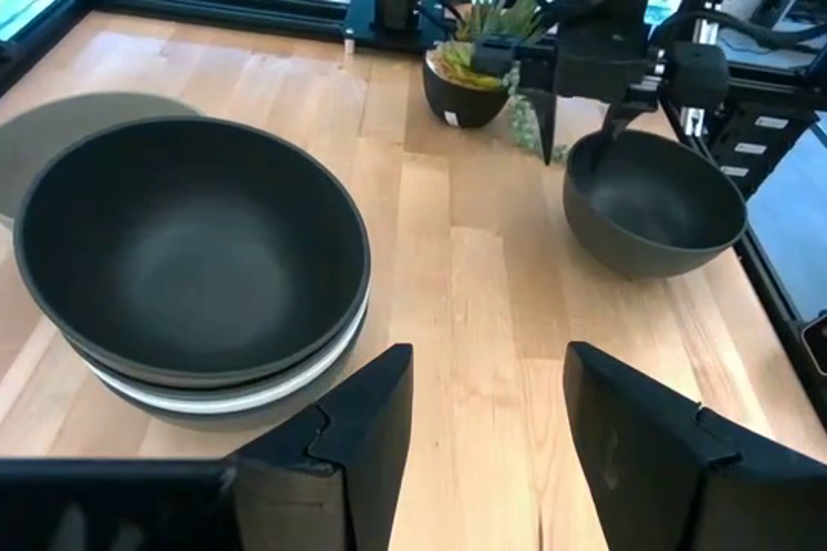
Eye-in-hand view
- Tell me the sideways distance I'd have to cover to line up with the top black bowl seen at [195, 247]. Answer in centimetres.
= left 15.2
- For the next grasp on the dull grey-green bowl seen at [14, 153], shift left or shift right?
= left
- The small potted green plant seen at [466, 94]: still ahead of the fingertips after they advance 20 cm in the direction they face?
= yes
- What vertical jog, in the end effector's frame, puts the fingertips in line with the dull grey-green bowl seen at [14, 153]? Answer in centimetres.
= up 2.2
- How far must the end effector move forward until its tips are level with the top black bowl seen at [195, 247]? Answer in centimetres.
= 17.4
- How far forward must the end effector still travel before its fingertips draw level with the dull grey-green bowl seen at [14, 153]? Answer in centimetres.
= 25.0
- What's the gripper-frame vertical offset between the gripper's line and the small potted green plant seen at [466, 94]? Answer in centimetres.
= up 6.1
